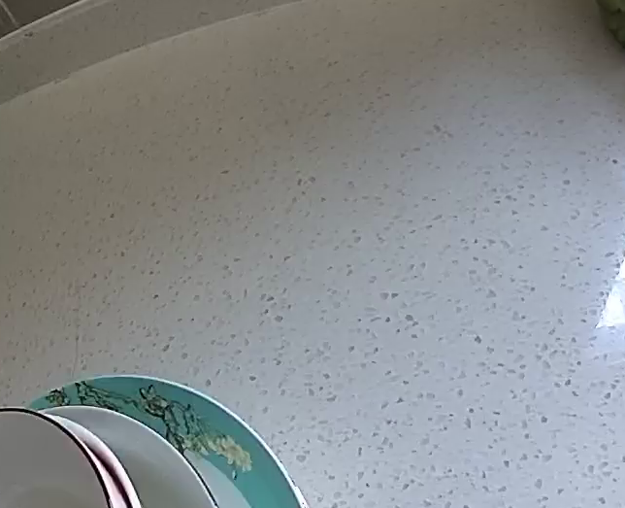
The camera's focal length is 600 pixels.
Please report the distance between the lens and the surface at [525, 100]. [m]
Approximately 0.366 m.
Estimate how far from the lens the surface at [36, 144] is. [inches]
Approximately 17.6 in.
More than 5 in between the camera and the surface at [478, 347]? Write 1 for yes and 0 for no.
1
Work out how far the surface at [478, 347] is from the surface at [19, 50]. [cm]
Approximately 44.1 cm.
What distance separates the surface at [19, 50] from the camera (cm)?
Approximately 45.8 cm.
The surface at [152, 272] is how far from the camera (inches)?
Approximately 13.8 in.
